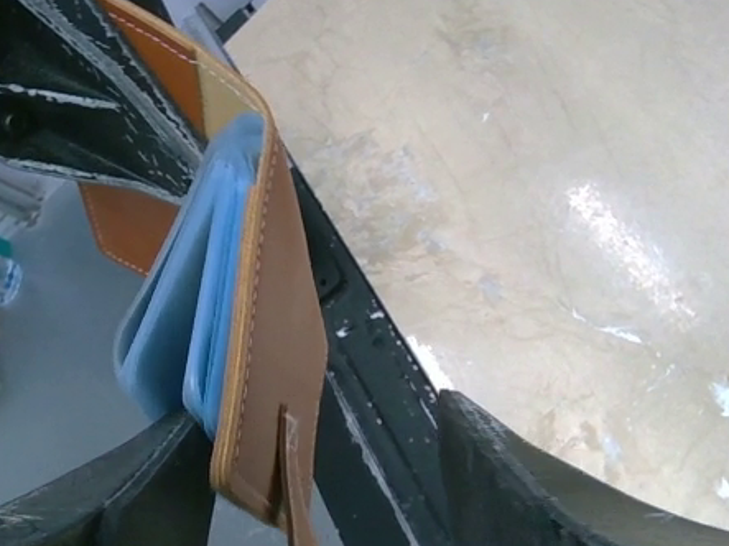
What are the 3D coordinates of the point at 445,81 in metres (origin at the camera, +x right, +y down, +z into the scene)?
(0.063, -0.150, 0.525)

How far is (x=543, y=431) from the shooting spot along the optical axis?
0.40m

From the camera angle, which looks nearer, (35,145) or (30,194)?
(35,145)

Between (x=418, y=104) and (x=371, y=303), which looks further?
(x=418, y=104)

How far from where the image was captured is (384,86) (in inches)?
21.82

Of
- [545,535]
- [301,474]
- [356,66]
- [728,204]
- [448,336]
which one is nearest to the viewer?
[545,535]

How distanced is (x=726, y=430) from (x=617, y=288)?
0.334 ft

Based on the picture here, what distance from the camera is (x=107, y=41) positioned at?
149 mm

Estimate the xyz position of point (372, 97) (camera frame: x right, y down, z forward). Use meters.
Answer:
(0.006, -0.146, 0.557)

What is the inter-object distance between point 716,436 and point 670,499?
0.141 ft

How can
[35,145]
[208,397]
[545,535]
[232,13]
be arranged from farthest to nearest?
[232,13], [35,145], [208,397], [545,535]

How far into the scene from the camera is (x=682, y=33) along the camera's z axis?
445mm

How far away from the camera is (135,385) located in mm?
109

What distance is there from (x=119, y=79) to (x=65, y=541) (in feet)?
0.39

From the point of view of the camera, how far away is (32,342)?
67.3 centimetres

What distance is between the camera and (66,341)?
645 millimetres

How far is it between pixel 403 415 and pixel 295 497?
12.55 inches

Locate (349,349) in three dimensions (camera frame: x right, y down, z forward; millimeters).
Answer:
(-11, 58, 485)

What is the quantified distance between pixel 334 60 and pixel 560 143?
231mm

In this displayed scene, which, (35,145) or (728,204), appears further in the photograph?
(728,204)

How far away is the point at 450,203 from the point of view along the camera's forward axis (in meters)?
0.49

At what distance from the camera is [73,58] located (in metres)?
0.16

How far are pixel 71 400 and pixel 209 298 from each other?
0.58 m
